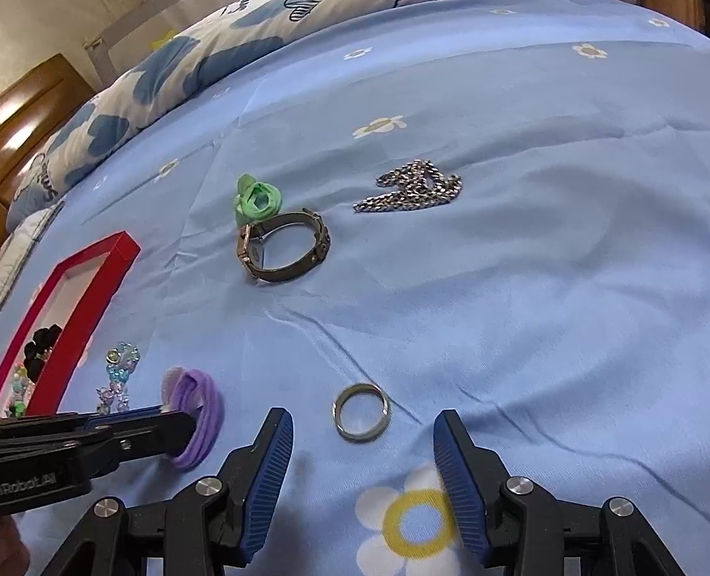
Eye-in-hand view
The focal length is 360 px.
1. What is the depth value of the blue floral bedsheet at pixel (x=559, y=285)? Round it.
The distance between the lens and the blue floral bedsheet at pixel (x=559, y=285) is 6 inches.
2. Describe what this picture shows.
A black robotic gripper reaches over a bed with a blue flowered sheet, where a ring, a watch, a chain, hair ties and a red-edged box with small items in it are laid out.
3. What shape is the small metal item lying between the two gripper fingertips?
It is a round, open ring shape.
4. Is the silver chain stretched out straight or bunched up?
The silver chain is bunched up in a loose pile.
